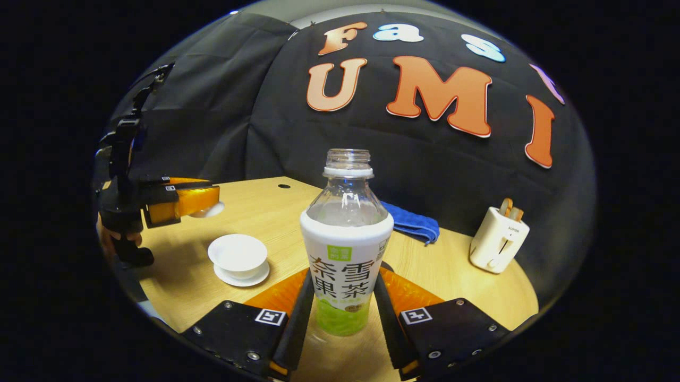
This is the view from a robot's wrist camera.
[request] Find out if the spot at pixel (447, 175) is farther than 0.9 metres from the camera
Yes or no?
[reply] No
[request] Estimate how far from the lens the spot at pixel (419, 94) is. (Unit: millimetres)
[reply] That's 402 millimetres.
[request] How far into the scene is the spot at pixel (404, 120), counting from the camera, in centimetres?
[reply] About 46.3 centimetres.
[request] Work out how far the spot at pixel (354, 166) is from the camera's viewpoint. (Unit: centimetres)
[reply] It's about 9.2 centimetres away.
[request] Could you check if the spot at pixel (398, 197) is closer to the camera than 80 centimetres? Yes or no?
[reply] Yes
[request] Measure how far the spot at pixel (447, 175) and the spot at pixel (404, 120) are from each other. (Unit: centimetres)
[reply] Looks like 23.7 centimetres.
